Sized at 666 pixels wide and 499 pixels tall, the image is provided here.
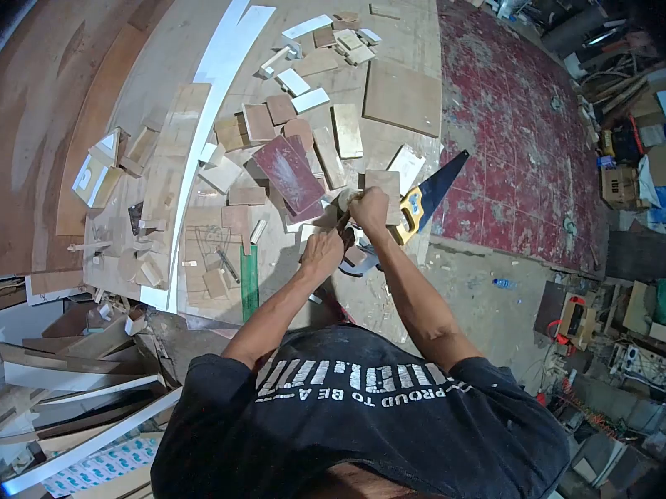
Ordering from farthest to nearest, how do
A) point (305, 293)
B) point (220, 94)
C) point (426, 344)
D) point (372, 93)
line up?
1. point (372, 93)
2. point (220, 94)
3. point (305, 293)
4. point (426, 344)

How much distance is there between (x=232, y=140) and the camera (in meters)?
0.622

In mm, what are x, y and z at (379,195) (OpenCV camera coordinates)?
(94, -109, 505)

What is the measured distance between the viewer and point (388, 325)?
0.726 meters

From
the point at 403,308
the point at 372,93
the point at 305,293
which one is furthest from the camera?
the point at 372,93

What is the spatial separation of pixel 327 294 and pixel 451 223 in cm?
100.7

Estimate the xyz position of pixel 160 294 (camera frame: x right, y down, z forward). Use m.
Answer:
(-0.479, 0.123, 0.590)

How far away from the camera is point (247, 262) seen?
2.137 feet

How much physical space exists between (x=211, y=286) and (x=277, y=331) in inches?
12.84

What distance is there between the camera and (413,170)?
0.692m

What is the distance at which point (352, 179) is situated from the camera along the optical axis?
682 millimetres

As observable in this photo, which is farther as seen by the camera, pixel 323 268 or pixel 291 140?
pixel 291 140

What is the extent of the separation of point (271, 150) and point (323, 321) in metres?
0.478

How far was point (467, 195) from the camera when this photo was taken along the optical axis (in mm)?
1379

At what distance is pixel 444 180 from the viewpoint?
725 millimetres

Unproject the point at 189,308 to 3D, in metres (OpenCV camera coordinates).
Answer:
(-0.413, 0.169, 0.640)

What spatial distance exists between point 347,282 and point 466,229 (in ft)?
3.438

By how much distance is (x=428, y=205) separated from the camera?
2.318 feet

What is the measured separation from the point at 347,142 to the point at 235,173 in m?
0.313

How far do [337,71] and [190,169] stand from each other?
523mm

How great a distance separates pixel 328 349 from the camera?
36.8cm

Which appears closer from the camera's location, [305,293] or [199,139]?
[305,293]
